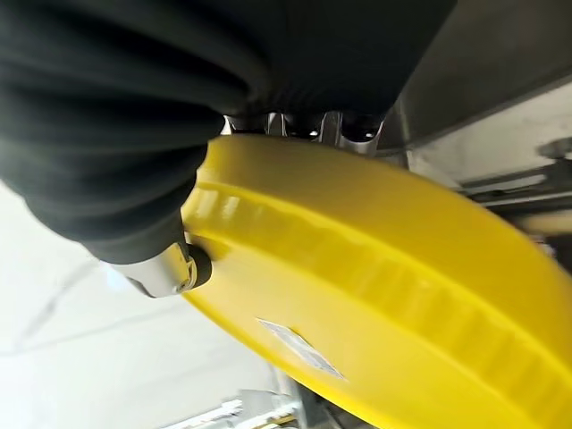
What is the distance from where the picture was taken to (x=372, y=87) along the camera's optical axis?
7.7cm

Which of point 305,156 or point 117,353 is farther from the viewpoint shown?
point 117,353

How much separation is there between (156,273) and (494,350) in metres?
0.093

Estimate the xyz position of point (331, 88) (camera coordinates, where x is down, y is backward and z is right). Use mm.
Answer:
(-39, -77, 16)

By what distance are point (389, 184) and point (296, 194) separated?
0.026 metres

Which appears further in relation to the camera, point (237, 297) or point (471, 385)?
point (237, 297)

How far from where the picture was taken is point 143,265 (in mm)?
82

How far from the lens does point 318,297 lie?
101 millimetres

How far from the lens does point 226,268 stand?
128mm

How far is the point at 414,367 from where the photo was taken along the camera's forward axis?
0.110 meters

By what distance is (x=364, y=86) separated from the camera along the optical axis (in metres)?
0.076

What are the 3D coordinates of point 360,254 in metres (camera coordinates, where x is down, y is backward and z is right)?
(0.006, -0.074, 0.023)

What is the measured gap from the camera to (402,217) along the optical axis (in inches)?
2.95

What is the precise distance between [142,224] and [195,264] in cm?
5.8

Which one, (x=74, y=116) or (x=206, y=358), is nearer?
(x=74, y=116)

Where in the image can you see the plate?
(375, 296)

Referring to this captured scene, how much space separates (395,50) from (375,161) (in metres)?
0.031

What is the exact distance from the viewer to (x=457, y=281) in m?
0.068
